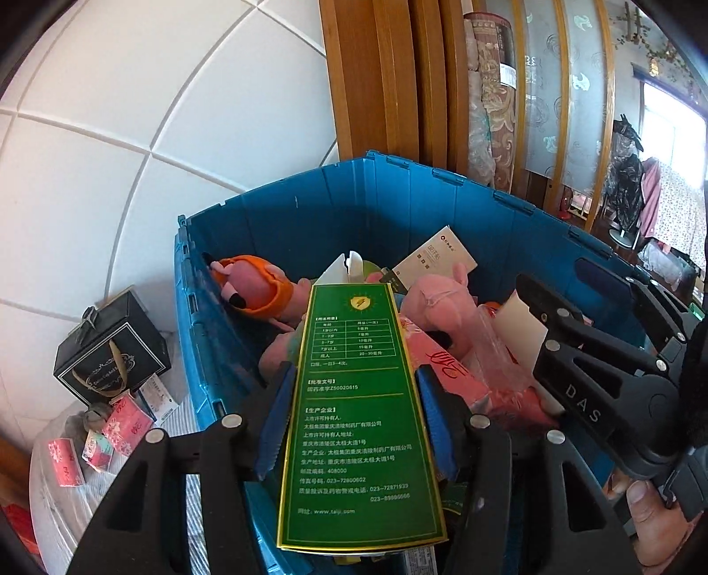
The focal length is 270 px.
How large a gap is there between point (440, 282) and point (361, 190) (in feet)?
1.098

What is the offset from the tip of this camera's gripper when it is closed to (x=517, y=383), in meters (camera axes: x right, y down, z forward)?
(0.146, 0.041, 0.072)

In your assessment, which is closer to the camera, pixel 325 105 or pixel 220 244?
pixel 220 244

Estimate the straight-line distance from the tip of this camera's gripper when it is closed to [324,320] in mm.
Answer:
32

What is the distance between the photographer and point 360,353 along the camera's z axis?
0.124m

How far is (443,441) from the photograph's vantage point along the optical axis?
0.073 metres

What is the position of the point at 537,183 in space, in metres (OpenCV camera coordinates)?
(0.992, -0.617, 1.129)

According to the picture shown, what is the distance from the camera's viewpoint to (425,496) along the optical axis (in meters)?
0.065

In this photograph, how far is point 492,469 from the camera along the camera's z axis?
5.2cm

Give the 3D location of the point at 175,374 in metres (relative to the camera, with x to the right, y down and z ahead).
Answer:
(-0.389, 0.167, 0.490)

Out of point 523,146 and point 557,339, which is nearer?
point 557,339

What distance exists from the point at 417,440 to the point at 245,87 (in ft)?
2.153

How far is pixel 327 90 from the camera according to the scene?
1.760 ft

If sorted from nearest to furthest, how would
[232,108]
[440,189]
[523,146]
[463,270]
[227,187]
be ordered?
[463,270]
[440,189]
[232,108]
[227,187]
[523,146]

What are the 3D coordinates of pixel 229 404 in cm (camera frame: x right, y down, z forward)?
(-7.1, 6.1, 13.8)

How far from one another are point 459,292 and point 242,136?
539mm

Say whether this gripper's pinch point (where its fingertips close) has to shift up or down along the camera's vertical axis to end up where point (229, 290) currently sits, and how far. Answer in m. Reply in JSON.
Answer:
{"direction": "up", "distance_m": 0.045}

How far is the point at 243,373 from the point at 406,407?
152 mm

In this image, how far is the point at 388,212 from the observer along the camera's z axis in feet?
1.683

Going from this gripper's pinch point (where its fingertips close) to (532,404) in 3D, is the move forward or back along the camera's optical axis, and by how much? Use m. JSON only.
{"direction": "forward", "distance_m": 0.061}

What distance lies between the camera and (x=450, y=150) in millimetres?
754

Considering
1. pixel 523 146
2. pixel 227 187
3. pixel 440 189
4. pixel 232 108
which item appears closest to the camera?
pixel 440 189

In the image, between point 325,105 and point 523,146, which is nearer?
point 325,105

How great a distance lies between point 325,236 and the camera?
541 mm

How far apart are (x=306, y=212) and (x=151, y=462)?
49.3 cm

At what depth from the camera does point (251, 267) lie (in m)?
0.354

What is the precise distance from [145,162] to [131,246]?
0.181 meters
